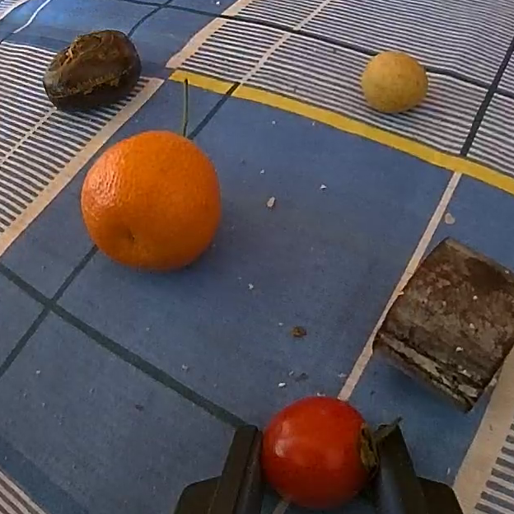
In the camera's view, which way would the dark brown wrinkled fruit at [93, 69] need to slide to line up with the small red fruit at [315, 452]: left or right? Right.
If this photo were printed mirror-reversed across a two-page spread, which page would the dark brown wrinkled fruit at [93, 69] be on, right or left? Right.
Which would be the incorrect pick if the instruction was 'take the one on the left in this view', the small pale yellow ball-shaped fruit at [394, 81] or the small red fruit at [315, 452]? The small pale yellow ball-shaped fruit.
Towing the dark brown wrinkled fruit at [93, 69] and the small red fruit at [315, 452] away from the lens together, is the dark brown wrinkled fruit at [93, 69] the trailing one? No.
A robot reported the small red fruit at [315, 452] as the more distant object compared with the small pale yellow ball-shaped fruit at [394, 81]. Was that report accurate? No.
